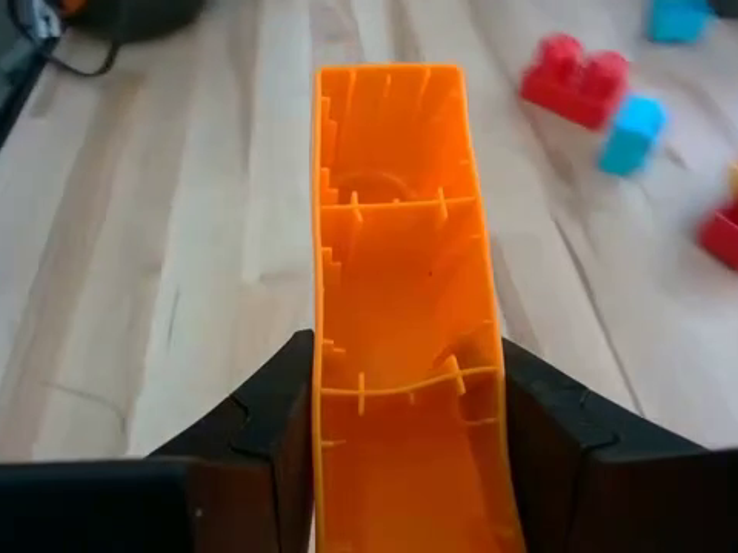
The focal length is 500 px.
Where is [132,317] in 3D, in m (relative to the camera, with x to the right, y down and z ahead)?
(-0.128, 0.022, 0.266)

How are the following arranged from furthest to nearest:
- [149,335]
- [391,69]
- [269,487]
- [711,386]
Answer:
[149,335] > [711,386] > [391,69] > [269,487]

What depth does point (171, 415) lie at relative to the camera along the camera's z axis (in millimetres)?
234

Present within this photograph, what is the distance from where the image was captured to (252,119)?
356 mm

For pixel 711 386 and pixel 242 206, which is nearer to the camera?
pixel 711 386

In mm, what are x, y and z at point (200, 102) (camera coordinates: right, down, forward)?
(-128, -132, 373)

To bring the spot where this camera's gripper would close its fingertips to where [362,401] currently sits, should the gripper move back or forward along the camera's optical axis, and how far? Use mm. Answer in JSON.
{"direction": "back", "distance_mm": 27}

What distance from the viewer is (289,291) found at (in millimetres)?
270

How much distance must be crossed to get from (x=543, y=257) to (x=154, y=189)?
243mm

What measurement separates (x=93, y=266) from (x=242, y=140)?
12.8cm

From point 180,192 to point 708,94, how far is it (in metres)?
0.356

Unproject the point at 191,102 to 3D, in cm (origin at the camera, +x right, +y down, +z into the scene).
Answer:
(-13.6, -13.3, 37.5)

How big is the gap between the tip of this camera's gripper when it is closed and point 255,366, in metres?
0.153

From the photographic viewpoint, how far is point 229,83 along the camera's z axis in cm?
38.5

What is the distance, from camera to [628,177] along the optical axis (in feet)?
0.980

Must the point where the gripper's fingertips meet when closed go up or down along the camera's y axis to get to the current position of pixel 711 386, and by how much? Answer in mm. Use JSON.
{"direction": "down", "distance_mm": 32}

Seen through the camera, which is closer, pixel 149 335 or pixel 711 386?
pixel 711 386

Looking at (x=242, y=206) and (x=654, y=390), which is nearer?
(x=654, y=390)

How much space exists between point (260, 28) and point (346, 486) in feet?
1.441

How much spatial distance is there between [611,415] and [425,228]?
1.90 inches

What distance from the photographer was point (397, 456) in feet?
0.294

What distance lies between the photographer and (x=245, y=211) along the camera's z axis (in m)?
0.304

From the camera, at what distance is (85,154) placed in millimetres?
347

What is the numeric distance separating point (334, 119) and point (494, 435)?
77mm

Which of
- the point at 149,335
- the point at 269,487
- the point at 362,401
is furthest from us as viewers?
the point at 149,335

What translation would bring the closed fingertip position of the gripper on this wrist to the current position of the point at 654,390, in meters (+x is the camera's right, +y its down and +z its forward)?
(0.121, 0.034, 0.117)

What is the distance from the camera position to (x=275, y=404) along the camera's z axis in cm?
7.2
